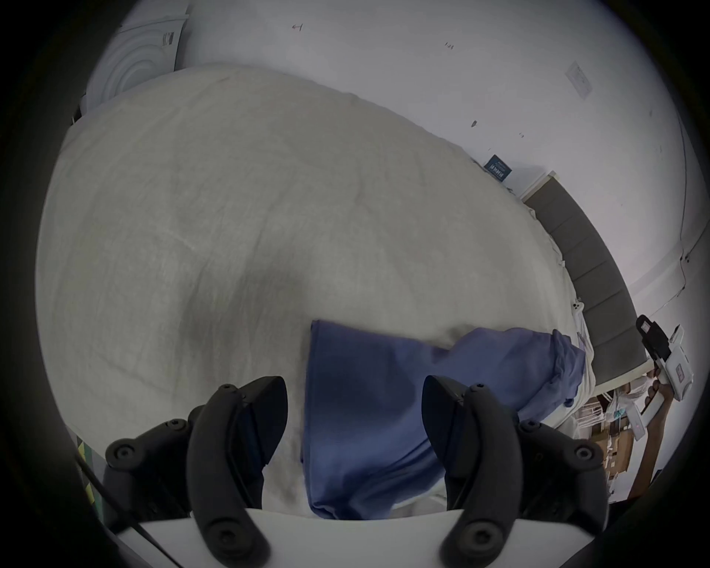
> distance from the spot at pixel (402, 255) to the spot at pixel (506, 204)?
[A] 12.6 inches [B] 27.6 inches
B
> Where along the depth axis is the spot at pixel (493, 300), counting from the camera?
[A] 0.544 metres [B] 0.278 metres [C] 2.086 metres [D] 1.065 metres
B
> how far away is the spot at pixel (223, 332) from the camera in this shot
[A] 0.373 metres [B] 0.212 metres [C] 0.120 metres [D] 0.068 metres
C
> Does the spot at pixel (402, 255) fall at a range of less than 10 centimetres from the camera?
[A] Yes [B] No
B
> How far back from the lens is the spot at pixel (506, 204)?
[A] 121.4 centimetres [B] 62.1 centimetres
B
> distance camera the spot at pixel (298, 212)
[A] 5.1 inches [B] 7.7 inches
B
